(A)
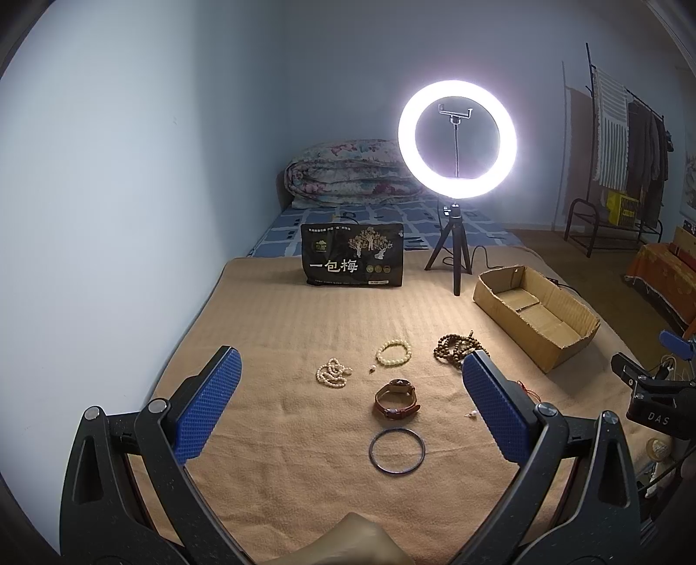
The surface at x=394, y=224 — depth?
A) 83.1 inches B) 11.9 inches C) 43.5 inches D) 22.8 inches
D
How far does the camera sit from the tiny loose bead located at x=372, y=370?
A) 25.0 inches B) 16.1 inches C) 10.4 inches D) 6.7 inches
B
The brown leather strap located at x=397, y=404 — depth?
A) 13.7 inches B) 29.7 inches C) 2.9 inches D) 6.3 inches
A
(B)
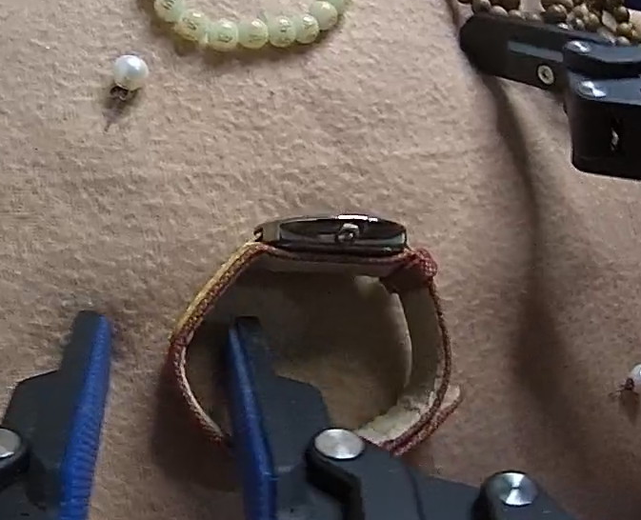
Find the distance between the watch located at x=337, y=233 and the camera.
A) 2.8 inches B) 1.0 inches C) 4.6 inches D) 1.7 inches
C
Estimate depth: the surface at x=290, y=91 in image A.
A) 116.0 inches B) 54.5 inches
B
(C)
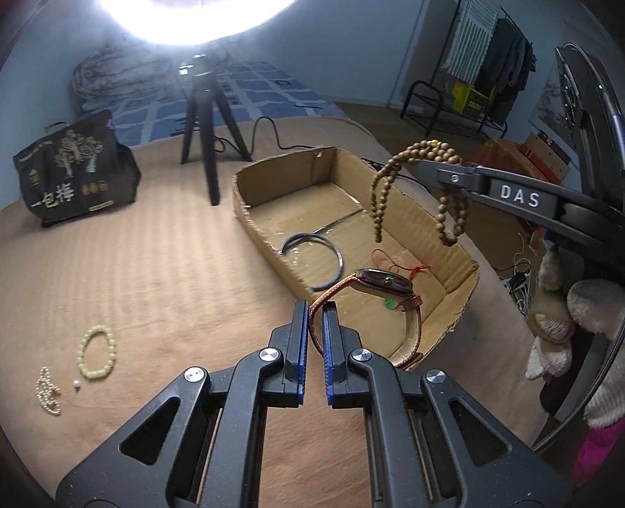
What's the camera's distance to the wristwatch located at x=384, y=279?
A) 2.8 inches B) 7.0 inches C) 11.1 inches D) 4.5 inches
D
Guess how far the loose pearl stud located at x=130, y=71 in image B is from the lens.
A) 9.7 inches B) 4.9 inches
B
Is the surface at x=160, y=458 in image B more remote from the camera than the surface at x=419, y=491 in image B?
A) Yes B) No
A
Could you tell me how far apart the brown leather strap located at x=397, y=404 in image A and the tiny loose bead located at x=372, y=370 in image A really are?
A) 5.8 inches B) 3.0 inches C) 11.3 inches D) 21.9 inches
B
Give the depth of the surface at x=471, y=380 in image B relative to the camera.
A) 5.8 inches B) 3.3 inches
A
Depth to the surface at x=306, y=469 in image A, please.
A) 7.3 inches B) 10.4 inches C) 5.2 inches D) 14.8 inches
B
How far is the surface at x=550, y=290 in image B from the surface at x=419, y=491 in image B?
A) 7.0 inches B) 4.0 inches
B
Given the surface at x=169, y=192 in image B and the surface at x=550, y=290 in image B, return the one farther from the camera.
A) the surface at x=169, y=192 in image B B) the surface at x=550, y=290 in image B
B
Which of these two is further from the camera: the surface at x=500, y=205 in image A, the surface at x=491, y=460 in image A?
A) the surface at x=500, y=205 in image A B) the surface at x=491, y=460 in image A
A
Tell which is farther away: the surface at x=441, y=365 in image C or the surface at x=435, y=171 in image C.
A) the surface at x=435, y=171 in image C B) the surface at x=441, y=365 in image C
B
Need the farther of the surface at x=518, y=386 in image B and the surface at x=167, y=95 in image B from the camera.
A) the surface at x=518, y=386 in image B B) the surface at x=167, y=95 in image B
A
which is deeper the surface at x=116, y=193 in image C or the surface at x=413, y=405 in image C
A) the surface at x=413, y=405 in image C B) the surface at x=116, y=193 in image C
B
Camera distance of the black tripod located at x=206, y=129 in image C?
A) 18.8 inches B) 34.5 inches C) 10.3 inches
C
